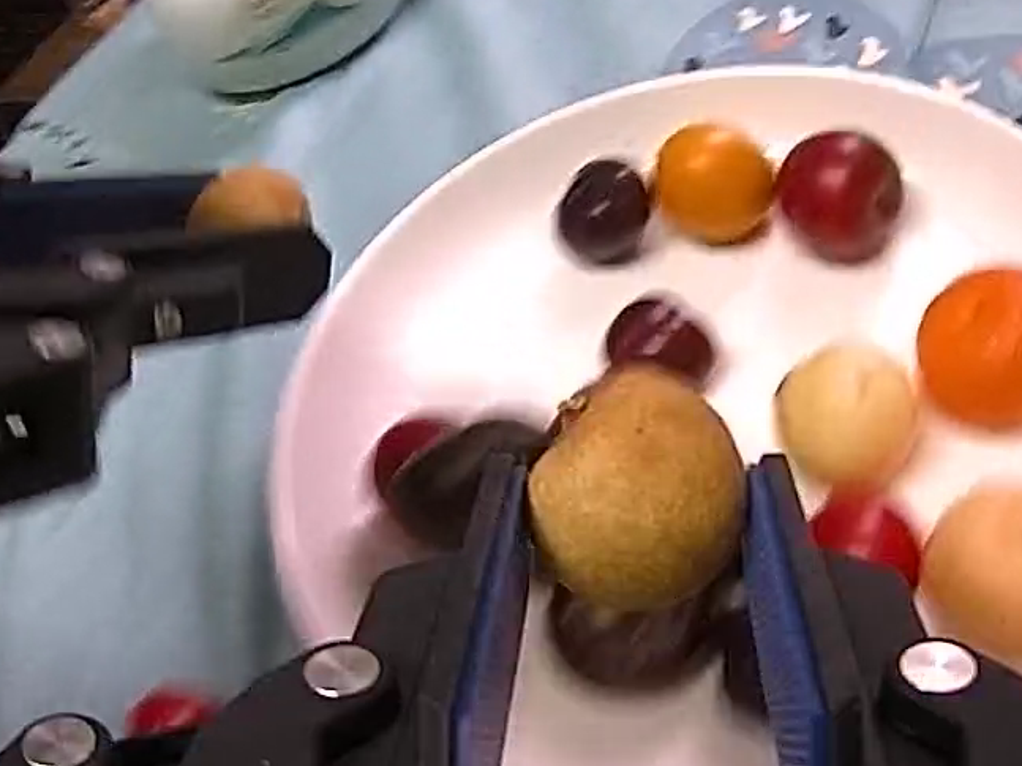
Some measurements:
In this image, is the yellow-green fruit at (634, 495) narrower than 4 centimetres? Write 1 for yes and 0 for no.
1

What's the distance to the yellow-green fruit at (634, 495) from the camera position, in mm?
about 108 millimetres

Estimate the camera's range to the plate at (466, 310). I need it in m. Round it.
about 0.31 metres

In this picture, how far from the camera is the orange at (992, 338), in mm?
about 233 millimetres

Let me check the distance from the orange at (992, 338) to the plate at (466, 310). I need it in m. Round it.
about 0.17 metres

